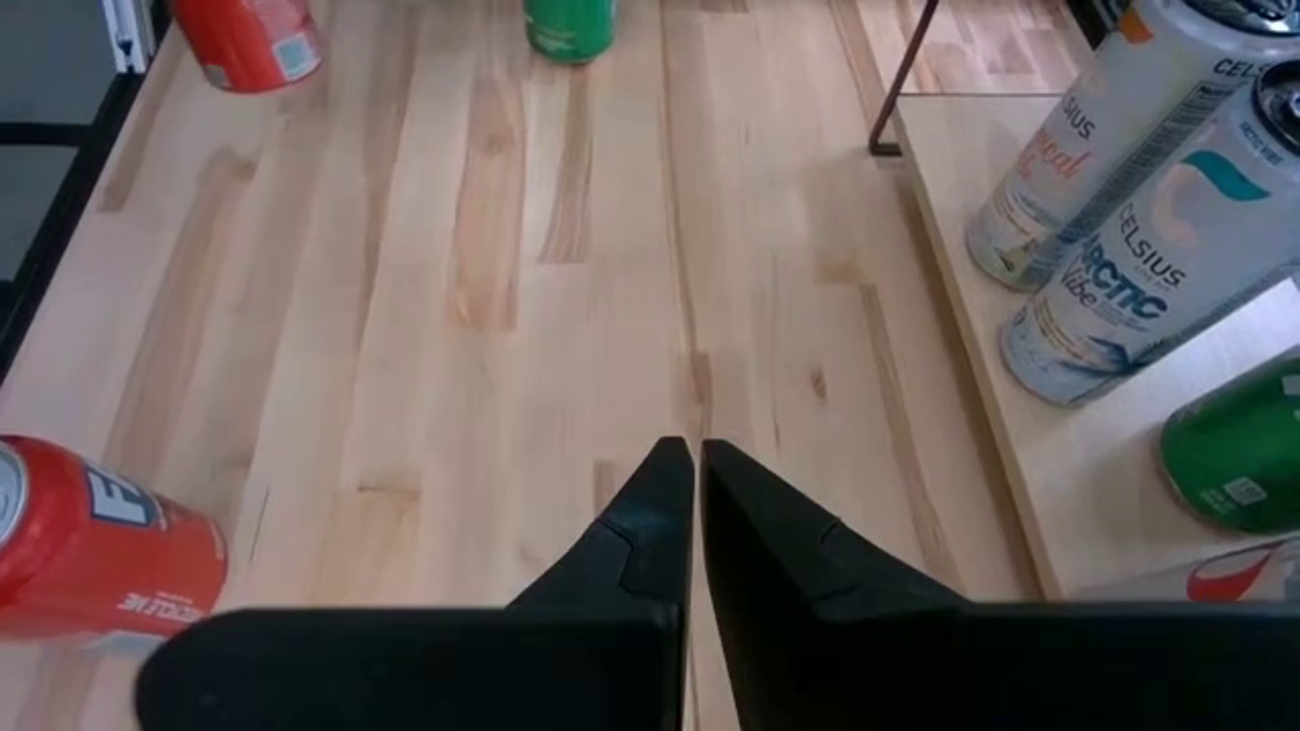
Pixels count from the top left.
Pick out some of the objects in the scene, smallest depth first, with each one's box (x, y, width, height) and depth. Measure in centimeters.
- white Celsius can: [1079, 538, 221, 65], 18.9 cm
- white Celsius can: [1001, 61, 299, 343], 21.8 cm
- red soda can: [0, 437, 228, 213], 22.9 cm
- white Celsius can: [967, 0, 333, 290], 24.0 cm
- green soda can: [1160, 347, 140, 187], 27.0 cm
- wooden shelf board: [896, 95, 404, 502], 30.2 cm

